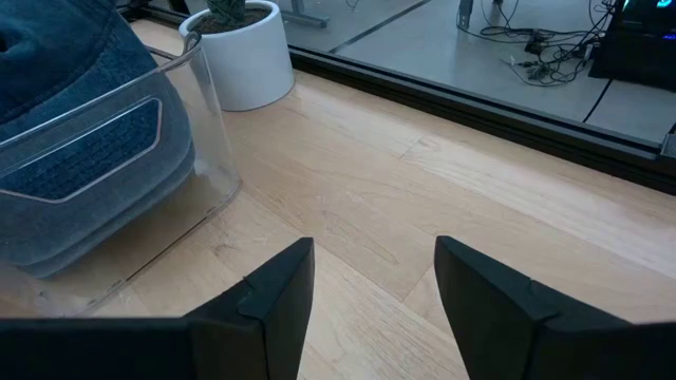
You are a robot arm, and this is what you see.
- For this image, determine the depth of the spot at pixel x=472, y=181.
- 0.237m, roughly.
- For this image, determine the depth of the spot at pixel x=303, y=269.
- 0.086m, roughly.
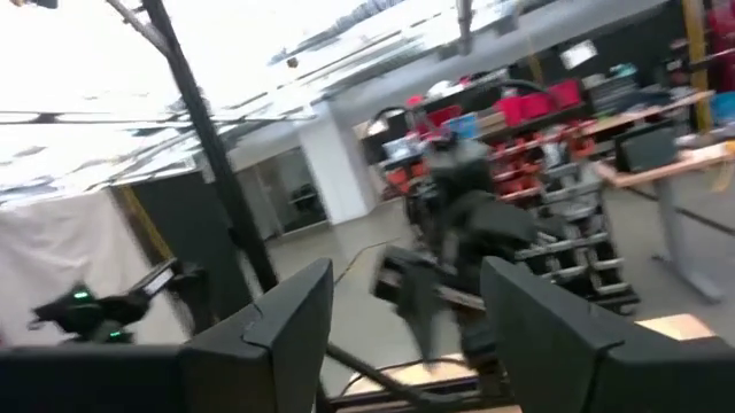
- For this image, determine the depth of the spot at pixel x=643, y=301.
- 2.176m, roughly.
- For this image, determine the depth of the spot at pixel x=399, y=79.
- 5.388m, roughly.
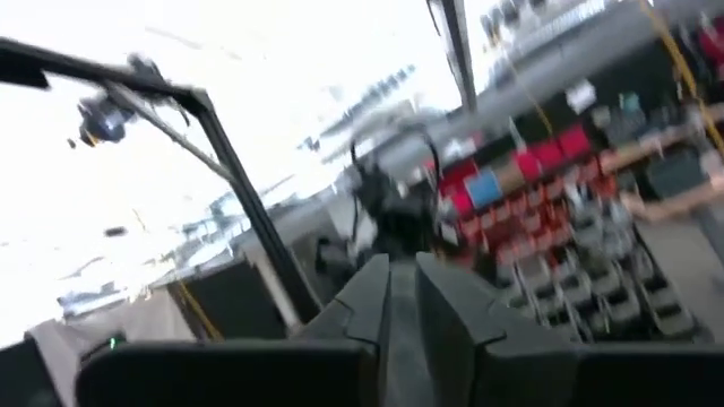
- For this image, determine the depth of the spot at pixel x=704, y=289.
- 2.395m, roughly.
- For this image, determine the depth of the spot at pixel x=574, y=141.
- 2.081m, roughly.
